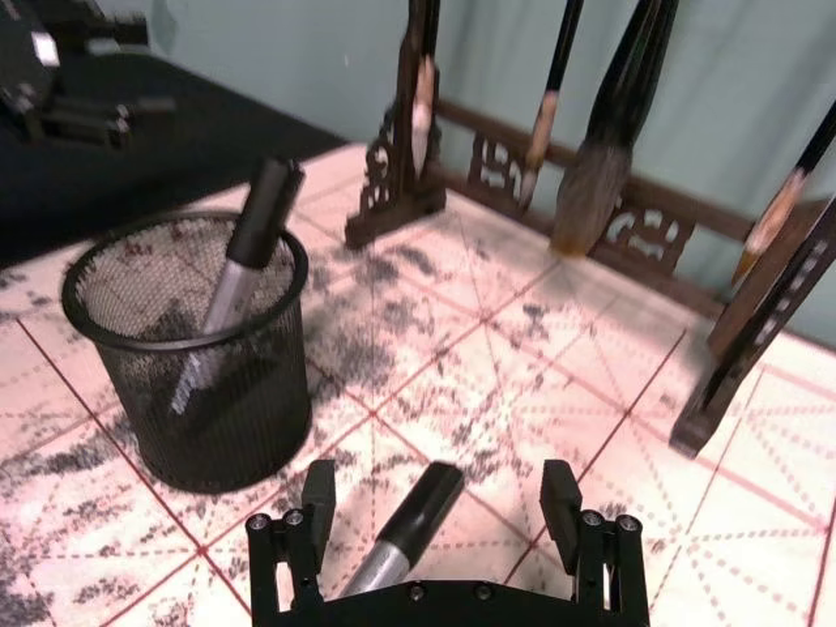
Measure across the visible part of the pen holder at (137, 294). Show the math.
True size ≈ 12.4 cm
Edge pixels: (152, 221), (283, 465)
Size in pixels = √((283 - 152)² + (465 - 221)²) = 277 px
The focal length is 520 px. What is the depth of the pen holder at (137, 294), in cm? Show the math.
Distance from the camera = focal length · true size / size in pixels = 520 · 12.4 / 277 = 23.3 cm
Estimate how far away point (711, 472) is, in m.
0.257
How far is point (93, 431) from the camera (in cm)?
24.9
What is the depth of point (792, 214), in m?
0.225
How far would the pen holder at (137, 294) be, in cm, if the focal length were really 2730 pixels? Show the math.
Distance from the camera = focal length · true size / size in pixels = 2730 · 12.4 / 277 = 122.2 cm
